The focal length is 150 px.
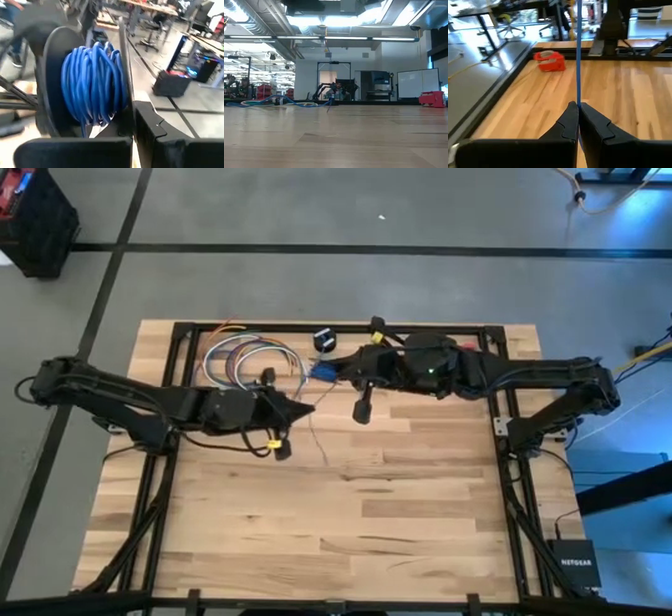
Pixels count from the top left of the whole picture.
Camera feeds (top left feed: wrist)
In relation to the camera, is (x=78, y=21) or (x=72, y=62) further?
(x=78, y=21)

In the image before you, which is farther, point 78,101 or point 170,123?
point 170,123

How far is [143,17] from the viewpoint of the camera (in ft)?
14.526

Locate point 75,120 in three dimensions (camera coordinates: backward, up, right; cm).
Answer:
(-10.7, -2.6, -2.6)

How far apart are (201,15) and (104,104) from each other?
13.391 ft

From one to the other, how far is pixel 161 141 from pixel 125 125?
1.8 centimetres

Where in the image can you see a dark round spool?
(55, 80)

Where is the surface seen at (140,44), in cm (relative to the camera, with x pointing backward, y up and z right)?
(-440.8, 118.5, 86.5)

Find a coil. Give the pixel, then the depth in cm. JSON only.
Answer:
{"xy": [93, 80], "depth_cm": 9.8}

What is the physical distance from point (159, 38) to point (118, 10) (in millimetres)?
1677

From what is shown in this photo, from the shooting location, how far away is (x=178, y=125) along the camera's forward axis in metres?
1.858

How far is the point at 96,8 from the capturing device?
0.473 metres

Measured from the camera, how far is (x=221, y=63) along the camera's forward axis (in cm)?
279.9

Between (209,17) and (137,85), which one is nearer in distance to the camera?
(137,85)

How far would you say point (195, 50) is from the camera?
128.67 inches

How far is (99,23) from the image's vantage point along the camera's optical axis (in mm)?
2006

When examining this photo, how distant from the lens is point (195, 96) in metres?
2.539

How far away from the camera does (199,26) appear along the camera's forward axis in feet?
10.787

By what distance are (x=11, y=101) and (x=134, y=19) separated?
4.758 m
